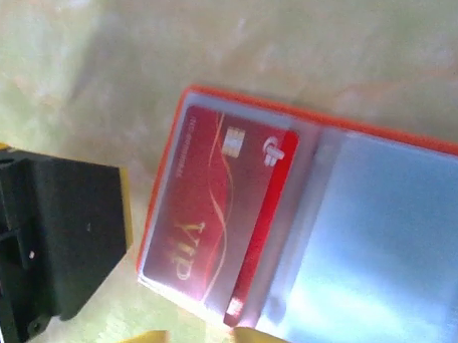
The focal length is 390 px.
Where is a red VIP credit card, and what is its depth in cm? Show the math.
Location: (231, 159)
Edge pixels: (187, 295), (244, 119)
Size in pixels = √((244 - 187)² + (295 - 119)²) = 185 px
Actual size ≈ 8.3 cm
Distance = focal length · actual size / size in pixels = 390 · 8.3 / 185 = 17.5 cm
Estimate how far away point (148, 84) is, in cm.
20.1
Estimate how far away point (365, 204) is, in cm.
14.0
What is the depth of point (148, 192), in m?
0.203
